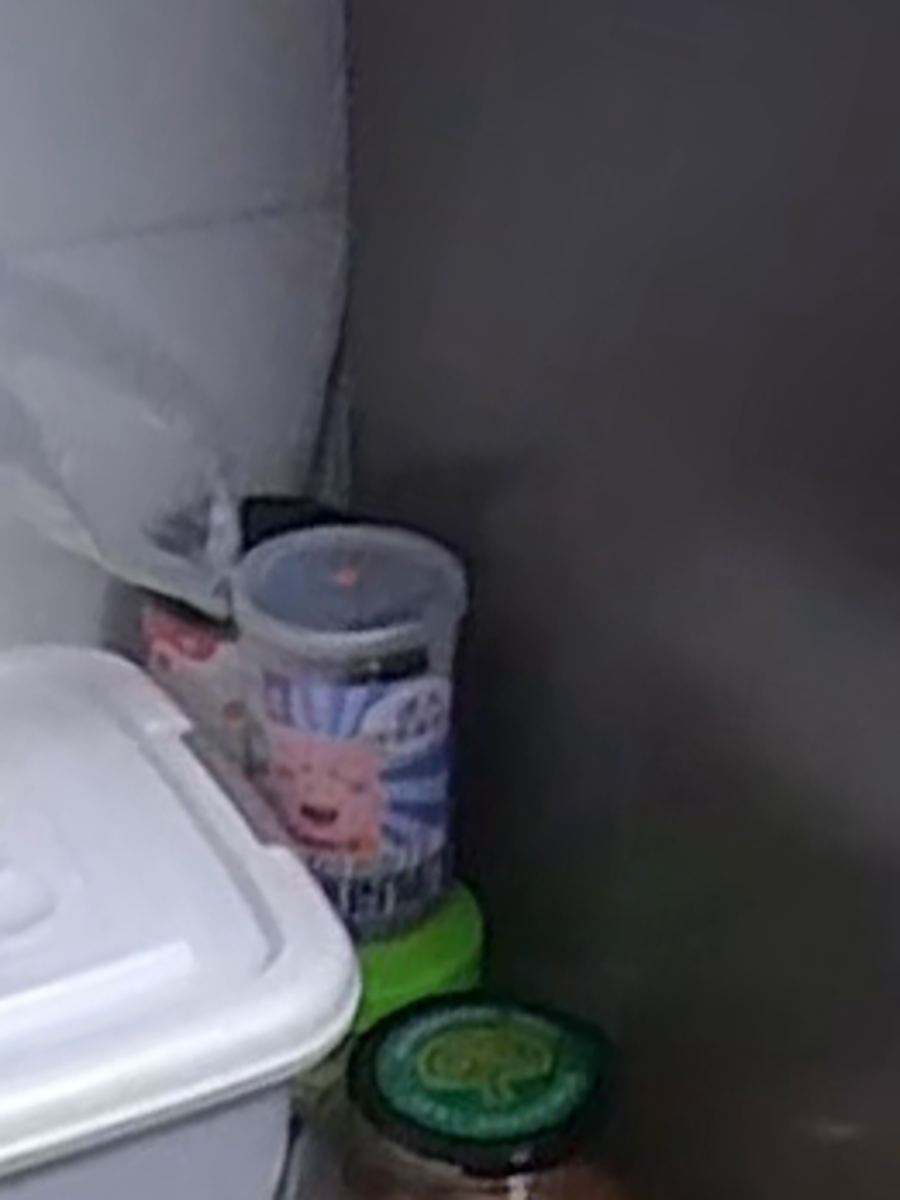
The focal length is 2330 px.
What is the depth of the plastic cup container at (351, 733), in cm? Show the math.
Opposite edges: (356, 522), (356, 940)
Physical size: about 14.7 cm
Size in the image = 940 - 522 = 418 px
Distance from the camera = focal length * physical size / size in the image = 2330 * 14.7 / 418 = 81.9 cm
